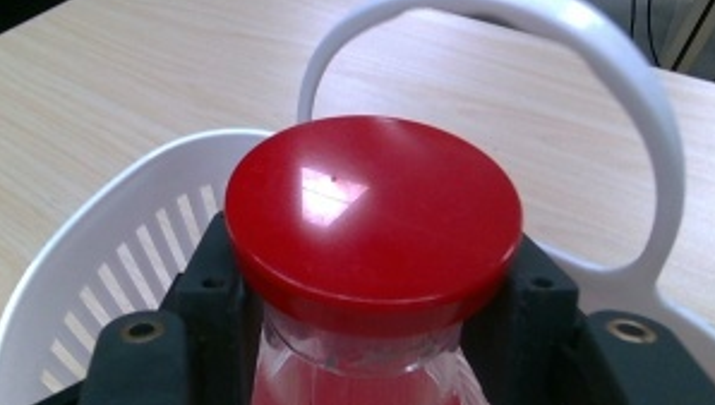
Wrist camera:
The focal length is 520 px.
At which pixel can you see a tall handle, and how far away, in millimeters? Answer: (x=593, y=37), 91 millimetres
